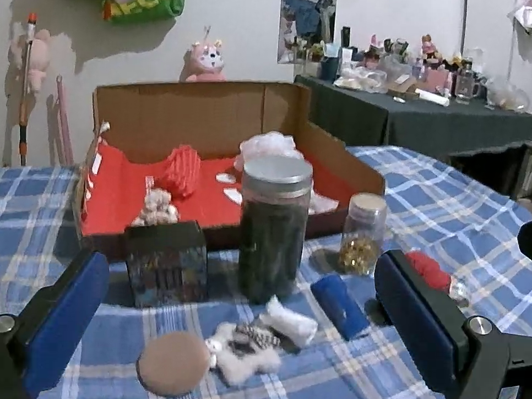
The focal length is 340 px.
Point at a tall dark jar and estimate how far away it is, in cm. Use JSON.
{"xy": [275, 233], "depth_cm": 26.2}
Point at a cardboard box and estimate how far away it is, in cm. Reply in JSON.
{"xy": [188, 106], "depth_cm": 54.7}
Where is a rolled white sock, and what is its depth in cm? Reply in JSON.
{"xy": [292, 320], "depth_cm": 24.2}
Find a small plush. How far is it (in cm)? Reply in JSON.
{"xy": [158, 210], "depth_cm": 37.8}
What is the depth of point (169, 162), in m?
0.455
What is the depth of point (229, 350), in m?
0.226
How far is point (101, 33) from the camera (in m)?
1.230
